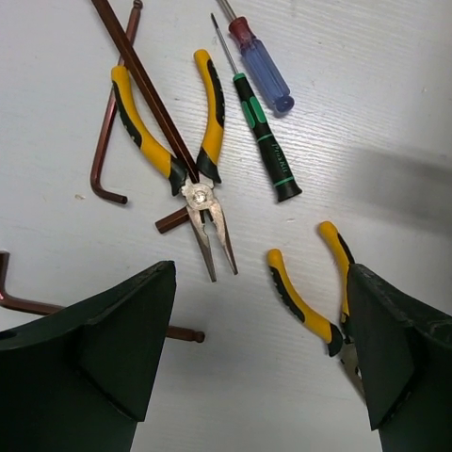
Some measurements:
Input: To grab the pliers at (199, 193), do I steer left or right?
Output: Left.
Input: Find: distance between gripper tips and the green-handled screwdriver at (274, 159). I need it in meters.
Output: 0.138 m.
Input: Sighting down the gripper, is the blue-handled screwdriver at (262, 68) within 0.02 m of that line?
Output: Yes.
Input: How much does the wrist need to advance for the fingertips to be even with the pliers at (199, 193)? I need it in meters.
Output: 0.103 m.
Input: Advance the TCP 0.12 m along its approach direction: would it remain short of the blue-handled screwdriver at (262, 68)?
Output: Yes.
